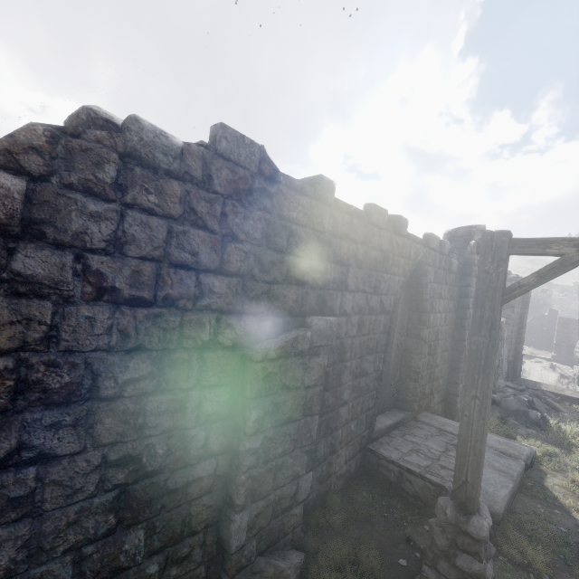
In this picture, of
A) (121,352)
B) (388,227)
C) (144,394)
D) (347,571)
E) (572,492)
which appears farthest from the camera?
(572,492)

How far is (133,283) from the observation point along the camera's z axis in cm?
255

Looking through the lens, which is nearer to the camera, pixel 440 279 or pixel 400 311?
pixel 400 311

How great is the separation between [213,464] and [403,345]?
19.2ft

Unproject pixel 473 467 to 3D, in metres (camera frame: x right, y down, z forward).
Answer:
(2.32, 2.24, 3.65)

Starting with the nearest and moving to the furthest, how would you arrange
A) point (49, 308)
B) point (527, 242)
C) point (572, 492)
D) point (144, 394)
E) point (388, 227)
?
point (49, 308) < point (144, 394) < point (527, 242) < point (388, 227) < point (572, 492)

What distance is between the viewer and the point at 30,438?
2.14m

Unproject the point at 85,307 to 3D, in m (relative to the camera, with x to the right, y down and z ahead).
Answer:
(-1.63, 0.14, 2.31)

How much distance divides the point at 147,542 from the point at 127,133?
3813 millimetres

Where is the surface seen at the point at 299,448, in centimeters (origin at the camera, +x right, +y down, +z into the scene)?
(14, 221, 403)

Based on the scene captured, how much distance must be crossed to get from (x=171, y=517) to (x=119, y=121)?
3.89 metres

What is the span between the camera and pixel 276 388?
141 inches

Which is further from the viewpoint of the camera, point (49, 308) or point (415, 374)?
point (415, 374)

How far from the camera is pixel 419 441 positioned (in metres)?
6.72

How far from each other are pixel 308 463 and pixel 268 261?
3.00m

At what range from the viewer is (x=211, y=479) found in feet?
10.9

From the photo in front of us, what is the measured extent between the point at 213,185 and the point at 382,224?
3.38 m

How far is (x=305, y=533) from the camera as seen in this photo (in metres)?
4.50

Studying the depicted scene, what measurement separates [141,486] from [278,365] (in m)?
1.77

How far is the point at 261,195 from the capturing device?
3.46m

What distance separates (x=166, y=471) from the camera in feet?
9.57

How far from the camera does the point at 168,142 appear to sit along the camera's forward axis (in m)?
2.65

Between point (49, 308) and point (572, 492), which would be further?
point (572, 492)
